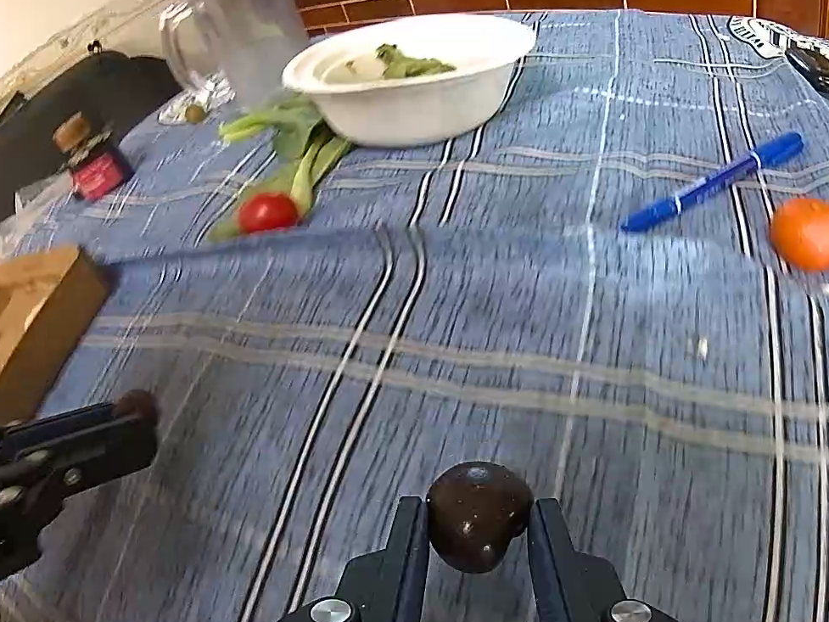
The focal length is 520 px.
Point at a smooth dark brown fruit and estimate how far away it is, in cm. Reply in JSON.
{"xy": [478, 501], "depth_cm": 11.7}
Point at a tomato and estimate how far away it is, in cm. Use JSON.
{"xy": [266, 210], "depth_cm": 23.8}
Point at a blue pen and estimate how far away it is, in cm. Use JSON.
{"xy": [775, 153], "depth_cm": 21.7}
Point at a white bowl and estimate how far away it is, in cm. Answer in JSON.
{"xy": [374, 110], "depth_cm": 24.9}
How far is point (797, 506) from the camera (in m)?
0.13
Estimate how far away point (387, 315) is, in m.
0.20
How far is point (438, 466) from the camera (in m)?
0.16
